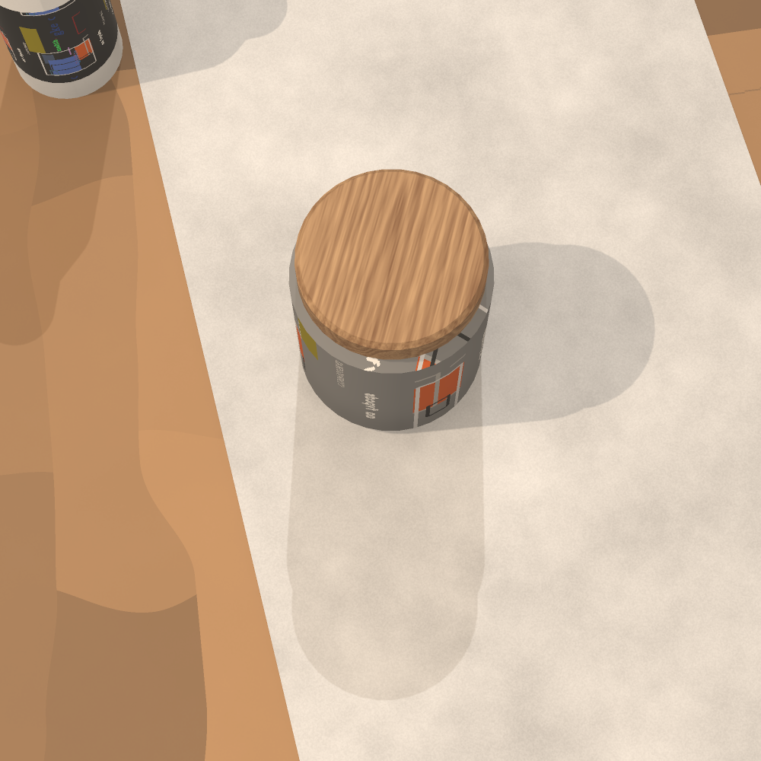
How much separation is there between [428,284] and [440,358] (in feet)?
0.097

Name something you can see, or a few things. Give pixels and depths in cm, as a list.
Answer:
- jar [391,298]: 57.8 cm

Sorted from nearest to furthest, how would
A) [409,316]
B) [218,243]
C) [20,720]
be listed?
[409,316]
[20,720]
[218,243]

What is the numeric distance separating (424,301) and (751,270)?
0.610 feet

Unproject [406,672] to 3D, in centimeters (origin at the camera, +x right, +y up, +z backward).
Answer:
(1.1, -11.7, -64.2)

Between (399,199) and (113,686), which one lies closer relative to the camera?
(399,199)

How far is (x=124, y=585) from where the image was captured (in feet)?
2.142

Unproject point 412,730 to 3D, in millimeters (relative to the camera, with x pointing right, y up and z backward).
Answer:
(13, -139, -635)

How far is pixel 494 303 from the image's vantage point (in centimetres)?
68.8

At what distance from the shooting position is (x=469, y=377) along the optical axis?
651 mm

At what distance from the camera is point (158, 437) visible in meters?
0.672

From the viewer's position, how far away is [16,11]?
647 millimetres

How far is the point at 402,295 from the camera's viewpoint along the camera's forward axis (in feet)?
1.896

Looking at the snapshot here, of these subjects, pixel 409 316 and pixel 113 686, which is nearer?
pixel 409 316

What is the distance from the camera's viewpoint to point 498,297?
68.9cm

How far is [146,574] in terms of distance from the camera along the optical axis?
2.146 feet

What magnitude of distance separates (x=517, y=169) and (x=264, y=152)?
0.369 feet

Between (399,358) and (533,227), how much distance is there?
143 millimetres
